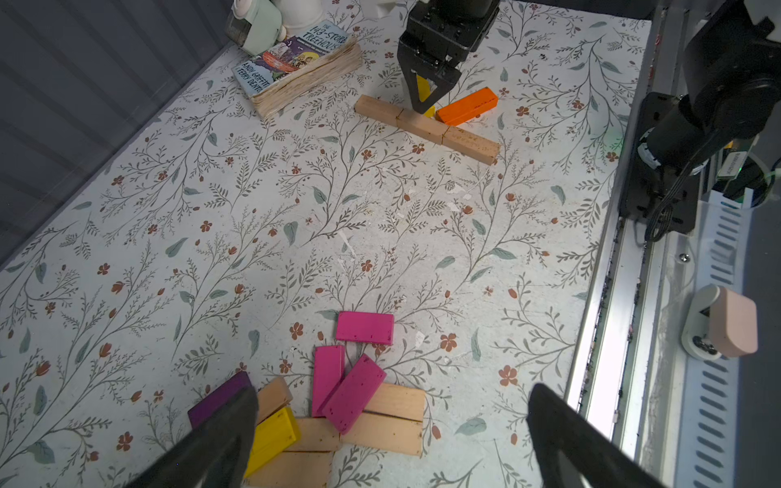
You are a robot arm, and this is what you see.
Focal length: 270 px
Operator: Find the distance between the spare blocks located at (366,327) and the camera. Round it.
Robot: About 29 cm.
